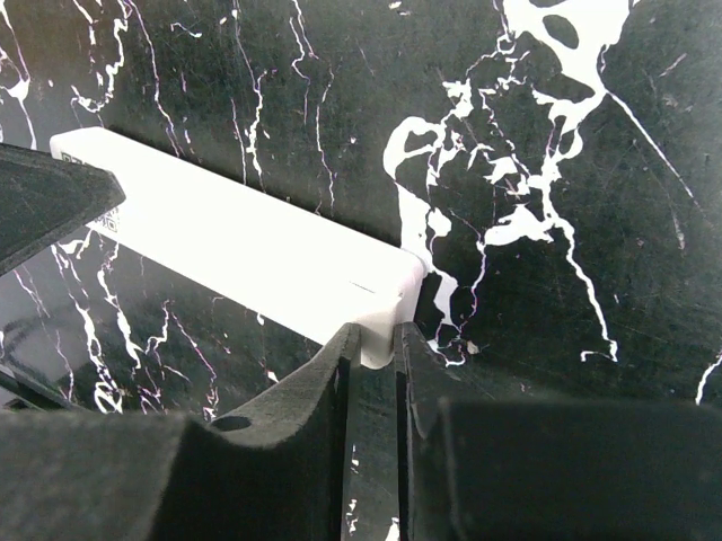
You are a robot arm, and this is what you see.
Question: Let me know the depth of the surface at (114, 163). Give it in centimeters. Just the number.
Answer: 18.0

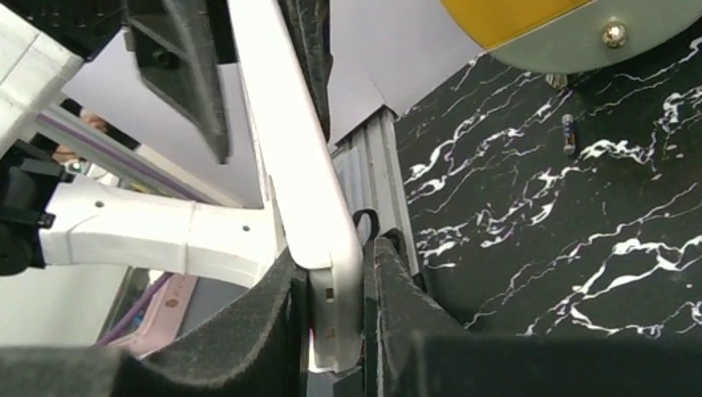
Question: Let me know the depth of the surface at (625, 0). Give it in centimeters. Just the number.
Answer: 45.5

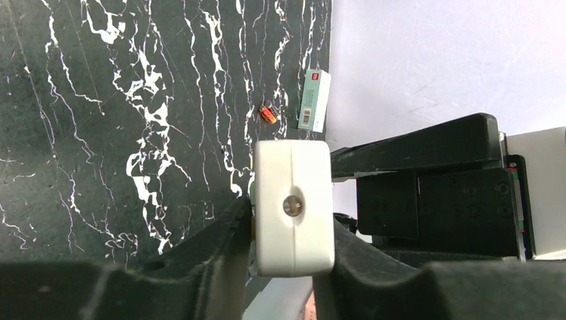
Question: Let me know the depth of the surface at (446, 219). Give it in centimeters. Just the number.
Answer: 16.9

